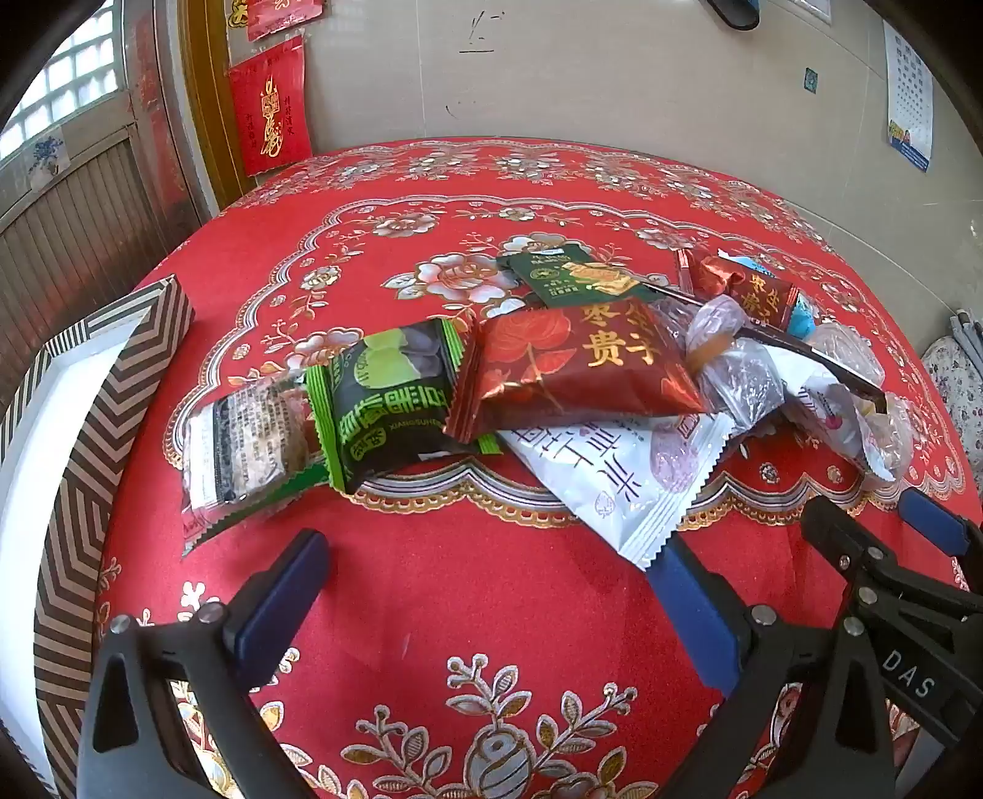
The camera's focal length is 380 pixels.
Operator: Find the distance between the dark green packet located at column 380, row 397 and the camera. Measure in cm. Format: JSON
Robot: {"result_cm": 11.2}
Operator: Could you tell me the width of the red snack packet located at column 575, row 364? Measure in cm. Format: JSON
Robot: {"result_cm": 3.5}
Operator: So how far away from us is the red snack packet located at column 575, row 364 in this picture? Measure in cm. Format: JSON
Robot: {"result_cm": 10.0}
